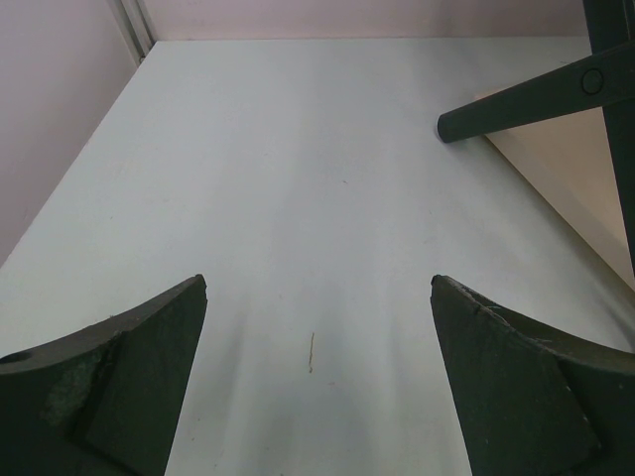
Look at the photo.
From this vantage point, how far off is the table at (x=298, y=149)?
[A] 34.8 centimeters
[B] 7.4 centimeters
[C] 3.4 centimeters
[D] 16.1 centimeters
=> [A] 34.8 centimeters
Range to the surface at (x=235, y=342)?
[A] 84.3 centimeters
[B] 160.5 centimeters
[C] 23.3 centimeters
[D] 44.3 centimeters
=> [C] 23.3 centimeters
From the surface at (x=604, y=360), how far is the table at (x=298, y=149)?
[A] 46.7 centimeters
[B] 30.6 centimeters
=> [B] 30.6 centimeters
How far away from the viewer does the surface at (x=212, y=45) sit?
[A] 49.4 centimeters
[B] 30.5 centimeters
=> [A] 49.4 centimeters
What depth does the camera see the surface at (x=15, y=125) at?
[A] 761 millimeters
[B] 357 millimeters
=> [B] 357 millimeters
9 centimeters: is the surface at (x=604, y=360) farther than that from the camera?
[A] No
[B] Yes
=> [A] No
